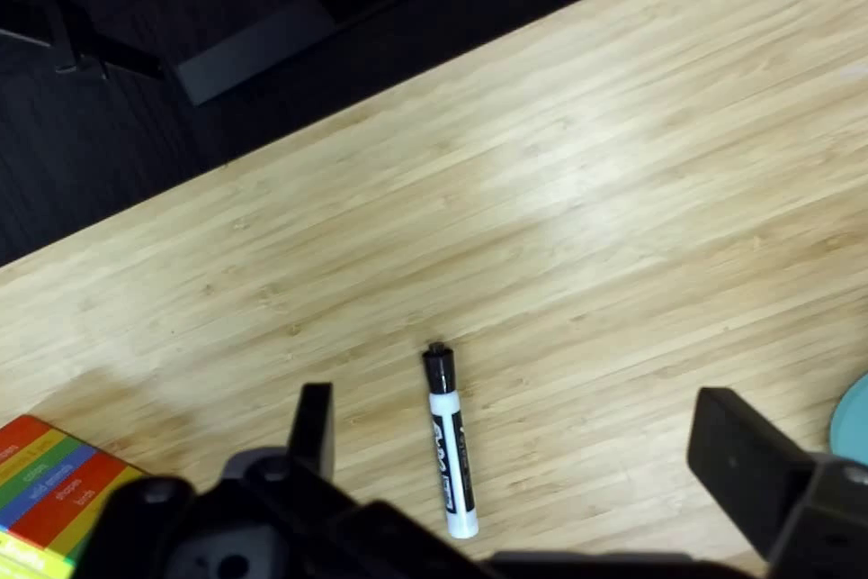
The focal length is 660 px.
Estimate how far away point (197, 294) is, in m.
0.393
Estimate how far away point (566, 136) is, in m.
0.355
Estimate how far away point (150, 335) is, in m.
0.401
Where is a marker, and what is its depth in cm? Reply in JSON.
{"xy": [440, 357], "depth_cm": 37.3}
